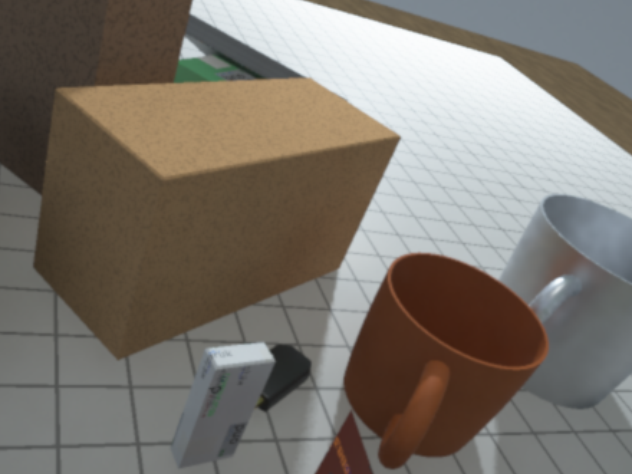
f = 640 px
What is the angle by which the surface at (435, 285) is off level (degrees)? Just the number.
88

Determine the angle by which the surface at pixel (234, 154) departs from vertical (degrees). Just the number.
90

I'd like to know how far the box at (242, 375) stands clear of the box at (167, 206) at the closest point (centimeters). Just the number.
4.5

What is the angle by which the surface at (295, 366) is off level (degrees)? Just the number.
1

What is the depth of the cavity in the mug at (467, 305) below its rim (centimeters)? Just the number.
5.7

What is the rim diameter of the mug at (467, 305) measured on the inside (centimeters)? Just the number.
6.9

